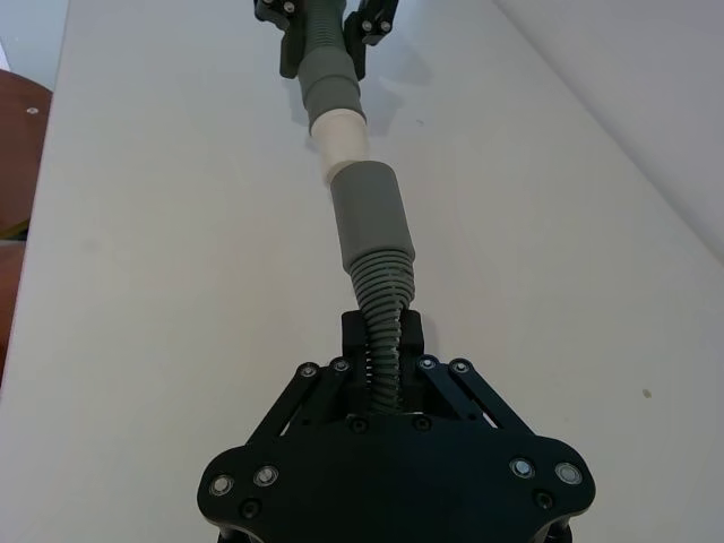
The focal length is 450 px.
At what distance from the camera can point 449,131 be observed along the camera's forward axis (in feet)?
1.29

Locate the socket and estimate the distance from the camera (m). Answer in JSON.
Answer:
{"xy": [371, 215], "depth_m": 0.175}

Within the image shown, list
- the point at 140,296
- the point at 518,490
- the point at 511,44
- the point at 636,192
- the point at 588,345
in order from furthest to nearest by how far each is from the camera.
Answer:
the point at 511,44 → the point at 636,192 → the point at 588,345 → the point at 140,296 → the point at 518,490

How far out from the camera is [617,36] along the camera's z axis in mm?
456

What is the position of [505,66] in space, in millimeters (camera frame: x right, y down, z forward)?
(155, -226, 485)

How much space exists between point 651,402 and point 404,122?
0.28 meters

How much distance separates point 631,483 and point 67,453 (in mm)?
262

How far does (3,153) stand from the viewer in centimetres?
52.6

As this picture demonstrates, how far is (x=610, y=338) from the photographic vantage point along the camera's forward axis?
29.4cm

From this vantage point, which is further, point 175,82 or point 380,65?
point 380,65

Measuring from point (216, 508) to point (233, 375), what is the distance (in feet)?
0.34

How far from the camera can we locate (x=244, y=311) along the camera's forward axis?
0.23 m

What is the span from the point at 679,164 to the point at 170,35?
469 mm

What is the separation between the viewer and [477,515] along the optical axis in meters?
0.10

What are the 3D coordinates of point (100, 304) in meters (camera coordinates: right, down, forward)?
(-0.124, 0.016, 0.207)

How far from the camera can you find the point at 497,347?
0.27 metres

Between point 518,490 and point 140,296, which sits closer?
point 518,490

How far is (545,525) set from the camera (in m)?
0.10
